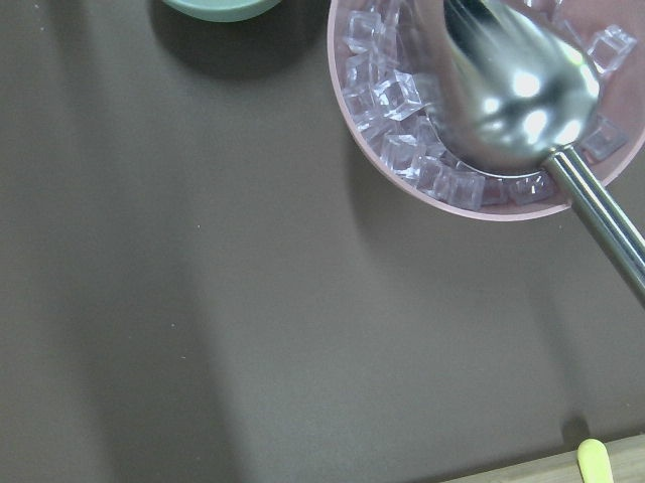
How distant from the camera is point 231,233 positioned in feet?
1.135

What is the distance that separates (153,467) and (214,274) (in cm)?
14.7

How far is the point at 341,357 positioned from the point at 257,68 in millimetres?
226

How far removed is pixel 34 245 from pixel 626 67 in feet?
1.360

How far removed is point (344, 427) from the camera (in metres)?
0.348

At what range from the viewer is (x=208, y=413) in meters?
0.342

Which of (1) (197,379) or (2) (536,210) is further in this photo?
(1) (197,379)

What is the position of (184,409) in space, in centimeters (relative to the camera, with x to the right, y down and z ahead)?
(-10.2, 12.4, 34.2)

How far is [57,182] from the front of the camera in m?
0.339

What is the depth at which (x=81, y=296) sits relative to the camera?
0.339 metres

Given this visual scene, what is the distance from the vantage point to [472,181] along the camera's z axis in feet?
0.944

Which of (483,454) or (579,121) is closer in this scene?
(579,121)

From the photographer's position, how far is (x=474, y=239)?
1.169 ft

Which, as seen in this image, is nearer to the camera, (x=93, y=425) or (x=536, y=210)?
(x=536, y=210)

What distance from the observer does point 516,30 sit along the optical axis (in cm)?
27.1

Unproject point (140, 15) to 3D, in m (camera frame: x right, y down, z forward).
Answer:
(-0.136, -0.167, 0.345)

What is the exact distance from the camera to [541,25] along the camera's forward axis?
10.65 inches

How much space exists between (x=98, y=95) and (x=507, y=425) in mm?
394

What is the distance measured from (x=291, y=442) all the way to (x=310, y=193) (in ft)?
0.609

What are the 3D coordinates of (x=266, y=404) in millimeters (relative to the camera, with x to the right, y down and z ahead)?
(-42, 122, 345)

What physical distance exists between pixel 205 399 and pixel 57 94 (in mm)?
249
